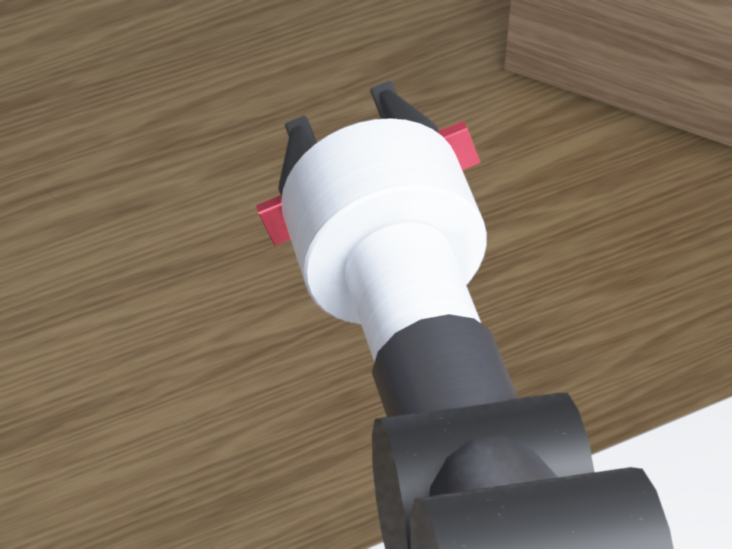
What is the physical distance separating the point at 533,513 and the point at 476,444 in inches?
4.72

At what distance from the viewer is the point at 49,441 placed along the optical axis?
238.6 cm

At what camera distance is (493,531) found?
0.712 m

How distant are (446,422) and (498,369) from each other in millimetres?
48

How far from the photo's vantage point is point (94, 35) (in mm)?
2793

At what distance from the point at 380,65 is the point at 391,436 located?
1.950 meters

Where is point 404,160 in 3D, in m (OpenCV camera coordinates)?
(0.016, -0.047, 0.948)

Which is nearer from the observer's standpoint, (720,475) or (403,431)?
(403,431)

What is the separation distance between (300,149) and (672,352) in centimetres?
153.3

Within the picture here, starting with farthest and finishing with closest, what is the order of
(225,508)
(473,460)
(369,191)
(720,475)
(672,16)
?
(672,16) → (225,508) → (720,475) → (369,191) → (473,460)

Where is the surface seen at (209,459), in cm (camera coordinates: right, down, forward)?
(-16.1, 19.0, 237.6)

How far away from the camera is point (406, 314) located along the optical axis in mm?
910

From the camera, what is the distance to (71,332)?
2.483 metres

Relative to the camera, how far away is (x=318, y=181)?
95.4 cm

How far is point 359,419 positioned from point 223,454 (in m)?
0.147

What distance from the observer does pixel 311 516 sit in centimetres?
233.2

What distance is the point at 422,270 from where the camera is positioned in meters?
0.925

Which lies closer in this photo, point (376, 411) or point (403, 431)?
point (403, 431)

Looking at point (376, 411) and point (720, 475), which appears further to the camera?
point (376, 411)

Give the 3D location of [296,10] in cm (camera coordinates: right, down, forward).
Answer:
(-8.5, -32.3, 283.3)

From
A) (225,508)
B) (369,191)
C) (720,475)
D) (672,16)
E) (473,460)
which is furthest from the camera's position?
(672,16)

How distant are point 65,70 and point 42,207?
224 mm

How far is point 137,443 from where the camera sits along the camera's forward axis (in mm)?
2387
